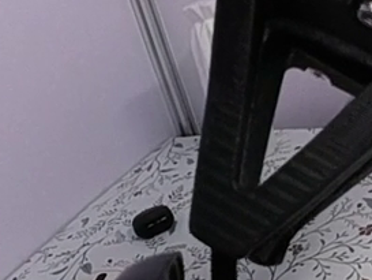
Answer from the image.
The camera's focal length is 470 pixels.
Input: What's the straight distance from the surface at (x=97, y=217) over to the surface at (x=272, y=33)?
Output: 60.0 cm
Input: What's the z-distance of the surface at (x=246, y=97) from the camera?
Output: 10.6 cm
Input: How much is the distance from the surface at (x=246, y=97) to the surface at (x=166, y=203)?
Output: 55.3 cm
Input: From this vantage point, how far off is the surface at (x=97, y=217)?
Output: 67.9 cm
